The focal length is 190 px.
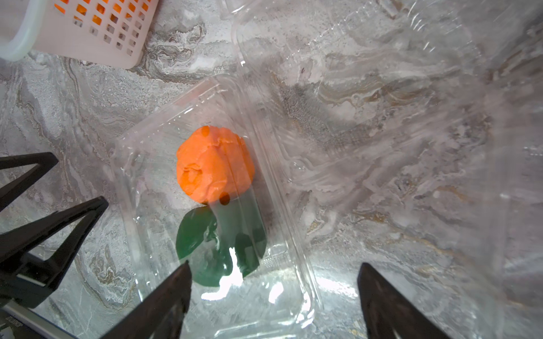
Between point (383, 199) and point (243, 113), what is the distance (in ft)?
0.499

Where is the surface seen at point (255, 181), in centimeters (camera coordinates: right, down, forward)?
(-1.6, 1.5, 19.5)

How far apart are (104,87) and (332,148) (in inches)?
13.01

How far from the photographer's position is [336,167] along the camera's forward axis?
170 mm

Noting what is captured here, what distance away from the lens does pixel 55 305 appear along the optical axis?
0.296m

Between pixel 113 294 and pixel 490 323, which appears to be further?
pixel 113 294

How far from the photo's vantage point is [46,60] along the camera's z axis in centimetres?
32.9

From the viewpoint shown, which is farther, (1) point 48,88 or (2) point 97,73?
(1) point 48,88

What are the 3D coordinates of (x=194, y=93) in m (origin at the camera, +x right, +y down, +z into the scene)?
(-0.090, -0.080, 0.224)

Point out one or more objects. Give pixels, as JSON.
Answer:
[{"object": "clear container", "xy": [138, 187]}]

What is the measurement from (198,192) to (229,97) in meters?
0.110

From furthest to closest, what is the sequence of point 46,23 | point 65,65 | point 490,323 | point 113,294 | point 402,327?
point 65,65, point 113,294, point 46,23, point 490,323, point 402,327

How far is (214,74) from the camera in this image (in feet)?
0.709

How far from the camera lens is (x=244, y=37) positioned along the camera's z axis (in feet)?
0.673

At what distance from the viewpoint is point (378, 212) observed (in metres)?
0.158

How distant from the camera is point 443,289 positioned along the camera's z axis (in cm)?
14.2

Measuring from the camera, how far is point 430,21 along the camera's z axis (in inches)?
5.96

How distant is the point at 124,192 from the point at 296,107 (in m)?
0.248
